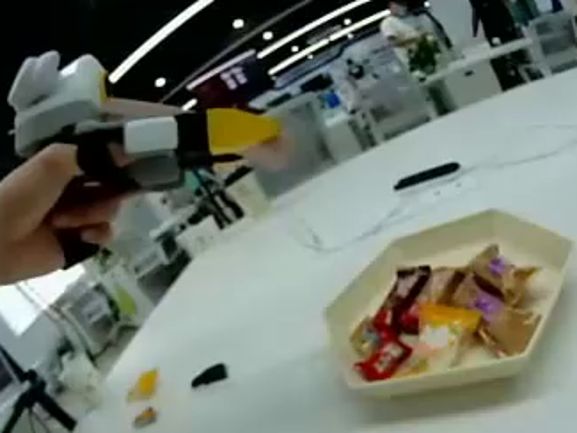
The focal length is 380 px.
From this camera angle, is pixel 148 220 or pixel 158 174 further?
pixel 148 220

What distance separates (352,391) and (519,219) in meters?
0.204

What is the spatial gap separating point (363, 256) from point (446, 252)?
135mm

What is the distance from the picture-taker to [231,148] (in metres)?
0.234

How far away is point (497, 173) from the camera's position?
468 mm

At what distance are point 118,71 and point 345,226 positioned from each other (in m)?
4.122

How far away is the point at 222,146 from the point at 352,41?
562.5cm

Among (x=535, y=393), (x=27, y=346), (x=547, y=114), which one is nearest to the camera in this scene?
(x=535, y=393)

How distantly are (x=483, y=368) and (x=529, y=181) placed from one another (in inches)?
12.47

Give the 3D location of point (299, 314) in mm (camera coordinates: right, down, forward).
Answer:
(12, 113, 420)

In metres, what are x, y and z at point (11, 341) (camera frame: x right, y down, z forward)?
(-3.364, 1.243, 3.433)

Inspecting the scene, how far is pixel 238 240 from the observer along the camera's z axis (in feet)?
3.202

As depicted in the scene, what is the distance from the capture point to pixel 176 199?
4.121 metres

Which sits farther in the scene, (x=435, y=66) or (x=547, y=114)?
(x=435, y=66)

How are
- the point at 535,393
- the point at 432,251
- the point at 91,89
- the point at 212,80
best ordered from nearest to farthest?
the point at 535,393, the point at 91,89, the point at 432,251, the point at 212,80

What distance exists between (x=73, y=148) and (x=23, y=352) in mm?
4738

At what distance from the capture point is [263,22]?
4986 millimetres

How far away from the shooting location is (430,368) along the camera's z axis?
21.6 cm

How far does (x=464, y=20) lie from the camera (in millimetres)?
4281

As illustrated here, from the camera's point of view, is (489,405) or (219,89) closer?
(489,405)

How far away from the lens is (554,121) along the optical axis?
1.746 feet

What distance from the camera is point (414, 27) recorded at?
3.409 meters

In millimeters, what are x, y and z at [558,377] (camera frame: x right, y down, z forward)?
(161, 86, 165)
